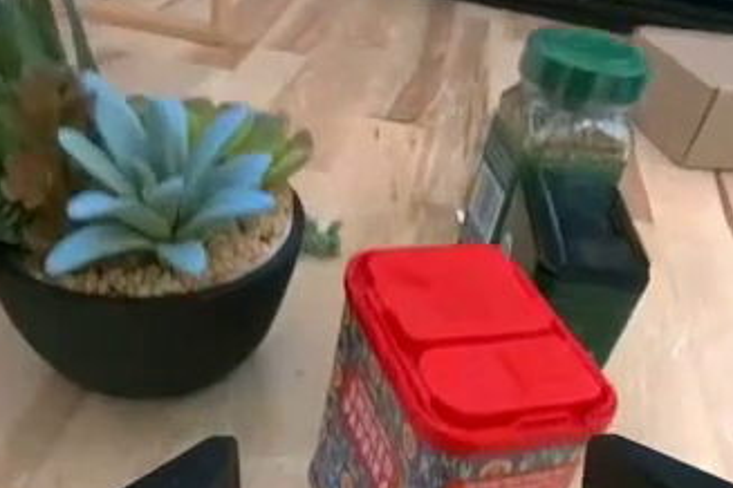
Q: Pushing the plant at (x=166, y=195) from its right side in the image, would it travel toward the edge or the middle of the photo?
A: The edge
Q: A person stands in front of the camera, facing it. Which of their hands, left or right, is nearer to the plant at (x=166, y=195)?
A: Right
